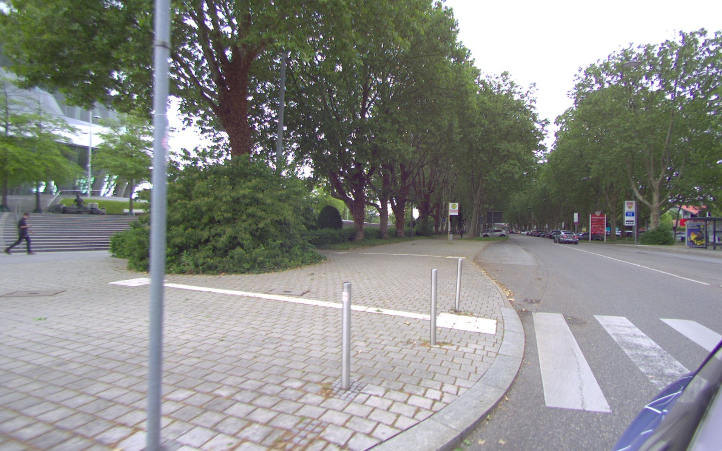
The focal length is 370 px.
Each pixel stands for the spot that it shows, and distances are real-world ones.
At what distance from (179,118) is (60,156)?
3678cm

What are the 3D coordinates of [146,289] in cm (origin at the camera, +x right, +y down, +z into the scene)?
(-440, 126, 764)

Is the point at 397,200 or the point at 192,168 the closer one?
the point at 192,168

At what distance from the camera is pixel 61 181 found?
35151mm

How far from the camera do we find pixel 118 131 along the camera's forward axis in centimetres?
3878

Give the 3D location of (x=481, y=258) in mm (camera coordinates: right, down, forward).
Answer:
(6126, 1603, 19144)

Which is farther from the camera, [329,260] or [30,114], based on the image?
[30,114]

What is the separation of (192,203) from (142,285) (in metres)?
2.98

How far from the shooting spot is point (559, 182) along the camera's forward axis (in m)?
78.0

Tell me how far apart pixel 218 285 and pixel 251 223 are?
3099 millimetres

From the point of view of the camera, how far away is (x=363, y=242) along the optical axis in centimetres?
2659

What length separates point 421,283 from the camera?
29.7ft

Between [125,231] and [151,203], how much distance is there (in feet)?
10.3

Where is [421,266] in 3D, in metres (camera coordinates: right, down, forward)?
(2.00, 1.31, 12.50)

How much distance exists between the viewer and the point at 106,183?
31.0 m

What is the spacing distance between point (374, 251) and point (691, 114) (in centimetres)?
3451

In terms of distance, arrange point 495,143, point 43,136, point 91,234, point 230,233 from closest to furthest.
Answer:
point 230,233 → point 91,234 → point 43,136 → point 495,143

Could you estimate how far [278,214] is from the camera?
11892 millimetres

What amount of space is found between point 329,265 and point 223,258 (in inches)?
134

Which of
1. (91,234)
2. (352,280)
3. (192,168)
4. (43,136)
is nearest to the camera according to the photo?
(352,280)

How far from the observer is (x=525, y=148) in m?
40.3

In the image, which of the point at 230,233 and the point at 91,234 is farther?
the point at 91,234

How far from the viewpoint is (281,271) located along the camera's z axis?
10.7 m
